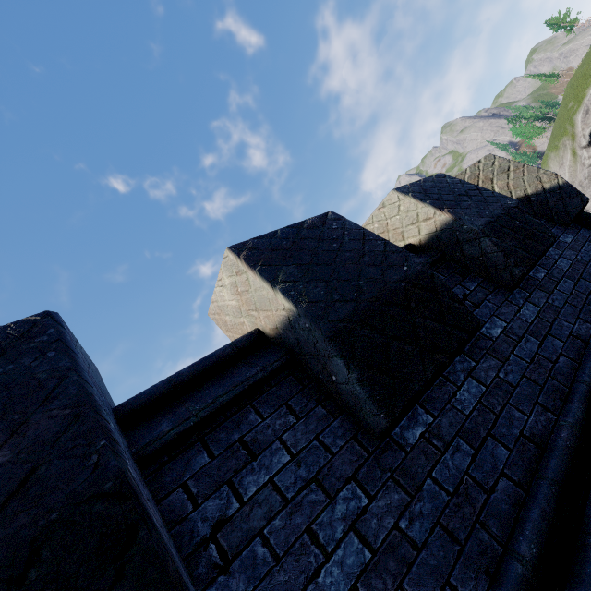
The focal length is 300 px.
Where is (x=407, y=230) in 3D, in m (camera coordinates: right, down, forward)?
(1.48, -0.86, 3.89)

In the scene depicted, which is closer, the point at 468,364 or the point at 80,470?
the point at 80,470

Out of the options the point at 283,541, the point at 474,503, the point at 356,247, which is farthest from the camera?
the point at 356,247

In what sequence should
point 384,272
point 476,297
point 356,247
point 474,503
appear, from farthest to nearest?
point 476,297, point 356,247, point 384,272, point 474,503

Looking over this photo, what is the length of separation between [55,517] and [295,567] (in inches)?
42.1

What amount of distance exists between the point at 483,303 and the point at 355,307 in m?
1.85

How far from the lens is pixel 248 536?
4.91ft

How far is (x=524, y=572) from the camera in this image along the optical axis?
1450mm

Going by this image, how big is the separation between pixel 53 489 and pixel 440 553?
182 cm

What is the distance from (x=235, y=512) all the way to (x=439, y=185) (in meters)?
4.37

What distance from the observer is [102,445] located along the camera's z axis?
4.14ft

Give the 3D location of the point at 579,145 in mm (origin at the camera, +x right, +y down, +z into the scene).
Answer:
(57236, -30247, 59562)

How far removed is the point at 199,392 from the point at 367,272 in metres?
1.56

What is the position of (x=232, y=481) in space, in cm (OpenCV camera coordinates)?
(-36, 105, 167)

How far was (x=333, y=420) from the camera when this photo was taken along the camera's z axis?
6.53 ft

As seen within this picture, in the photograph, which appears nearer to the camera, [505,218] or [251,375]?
[251,375]

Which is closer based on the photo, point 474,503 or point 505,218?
point 474,503

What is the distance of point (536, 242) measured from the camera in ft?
11.6

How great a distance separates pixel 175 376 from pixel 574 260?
5.08 metres

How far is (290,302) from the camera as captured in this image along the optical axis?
6.77 feet

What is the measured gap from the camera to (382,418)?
1.77 metres

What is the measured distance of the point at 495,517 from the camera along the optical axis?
1.67m

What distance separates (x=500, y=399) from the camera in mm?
2246
